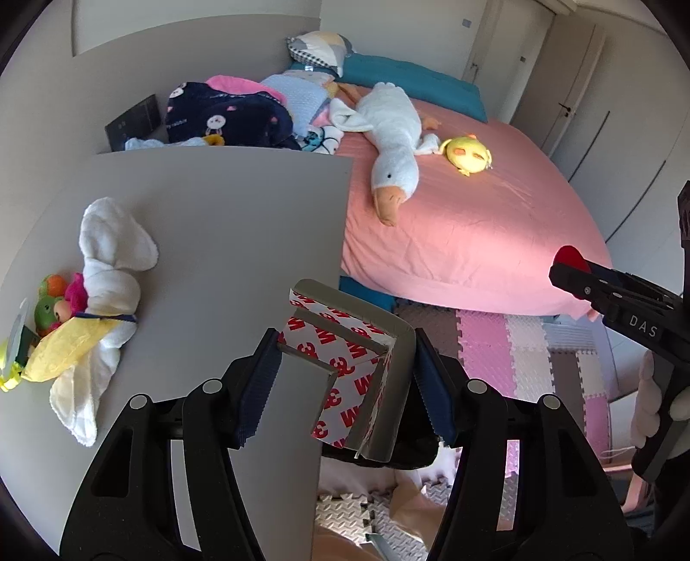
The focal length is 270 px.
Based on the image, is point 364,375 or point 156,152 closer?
point 364,375

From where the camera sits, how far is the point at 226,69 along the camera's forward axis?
65.8cm

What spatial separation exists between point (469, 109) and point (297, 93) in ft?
4.417

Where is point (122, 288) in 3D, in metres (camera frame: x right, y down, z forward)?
(-0.161, 0.010, 0.142)

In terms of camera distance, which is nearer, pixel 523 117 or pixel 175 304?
pixel 175 304

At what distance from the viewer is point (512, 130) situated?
5.279ft

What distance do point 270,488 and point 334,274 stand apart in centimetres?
16.9

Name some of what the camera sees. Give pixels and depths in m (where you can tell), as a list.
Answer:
- white cloth [111,268]
- grey foam corner guard [367,367]: 0.106 m

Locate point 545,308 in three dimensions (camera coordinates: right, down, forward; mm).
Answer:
(981, 167, 1035)

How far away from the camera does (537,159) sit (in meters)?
1.310

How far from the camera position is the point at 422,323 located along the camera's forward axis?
3.442 feet

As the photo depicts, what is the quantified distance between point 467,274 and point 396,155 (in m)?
0.487

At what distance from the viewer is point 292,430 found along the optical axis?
0.145 meters

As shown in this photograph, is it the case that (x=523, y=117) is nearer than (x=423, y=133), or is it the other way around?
(x=423, y=133)

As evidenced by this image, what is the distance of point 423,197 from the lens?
0.770 meters

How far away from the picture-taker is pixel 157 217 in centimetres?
22.6

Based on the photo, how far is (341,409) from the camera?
0.317ft

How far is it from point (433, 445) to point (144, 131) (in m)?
1.062
